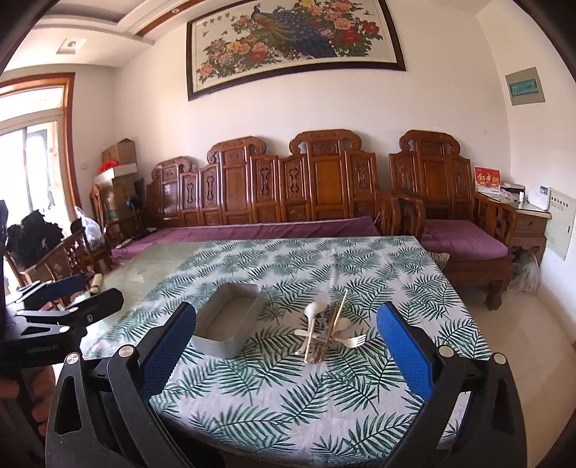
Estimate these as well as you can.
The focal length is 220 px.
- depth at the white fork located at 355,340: 1.3 feet
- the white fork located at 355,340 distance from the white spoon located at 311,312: 0.4 feet
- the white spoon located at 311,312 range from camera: 1.6 feet
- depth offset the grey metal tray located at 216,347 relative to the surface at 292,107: -3.4 feet
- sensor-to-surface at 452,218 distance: 4.2 feet
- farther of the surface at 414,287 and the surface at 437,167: the surface at 437,167
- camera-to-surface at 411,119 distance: 4.1 feet
